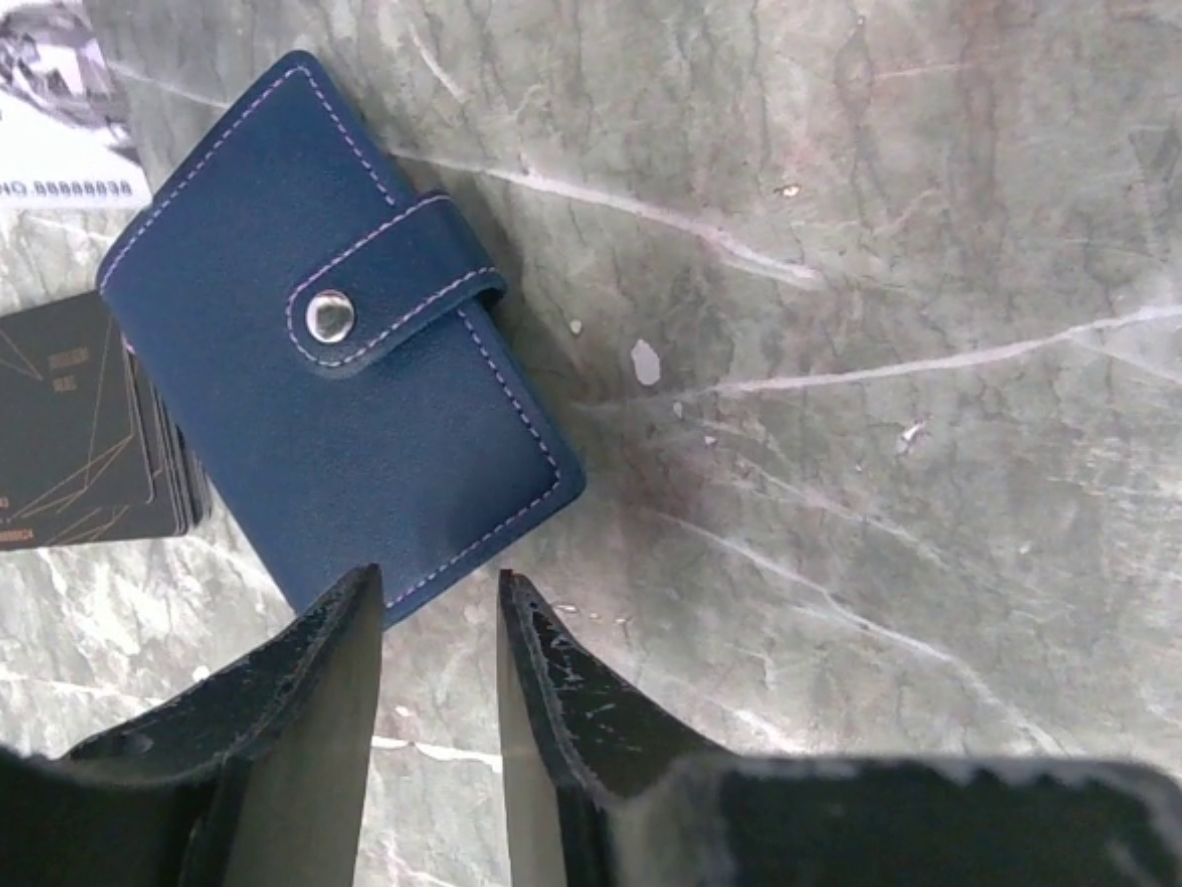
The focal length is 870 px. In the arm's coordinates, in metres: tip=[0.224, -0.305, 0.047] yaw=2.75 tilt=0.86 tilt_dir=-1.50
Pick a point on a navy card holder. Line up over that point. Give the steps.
Navy card holder: pixel (302, 282)
Where the gripper would land: (480, 571)
Gap right in the picture: about -0.035 m
Gap up in the picture: about 0.054 m
Picture right, in the arm's axes = (cos(yaw), sin(yaw)) = (cos(2.75), sin(2.75)) = (-0.924, 0.382)
Picture up, in the arm's axes = (-sin(yaw), cos(yaw)) = (-0.382, -0.924)
Move = gap right * picture right + gap up * picture up = -0.035 * (-0.924, 0.382) + 0.054 * (-0.382, -0.924) = (0.012, -0.063) m
Target = tip + move = (0.224, -0.305) + (0.012, -0.063) = (0.236, -0.368) m
Distance to move = sqrt(0.012^2 + (-0.063)^2) = 0.064 m
Lined up before moving (within 0.02 m)? 0.064 >= 0.02, so no
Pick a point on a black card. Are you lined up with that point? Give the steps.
Black card: pixel (23, 373)
Where the gripper would land: (480, 571)
Gap right in the picture: about -0.142 m
Gap up in the picture: about 0.035 m
Picture right, in the arm's axes = (cos(yaw), sin(yaw)) = (cos(2.75), sin(2.75)) = (-0.924, 0.382)
Picture up, in the arm's axes = (-sin(yaw), cos(yaw)) = (-0.382, -0.924)
Move = gap right * picture right + gap up * picture up = -0.142 * (-0.924, 0.382) + 0.035 * (-0.382, -0.924) = (0.118, -0.087) m
Target = tip + move = (0.224, -0.305) + (0.118, -0.087) = (0.342, -0.392) m
Distance to move = sqrt(0.118^2 + (-0.087)^2) = 0.147 m
Lined up (within 0.02 m)? 0.147 >= 0.02, so no
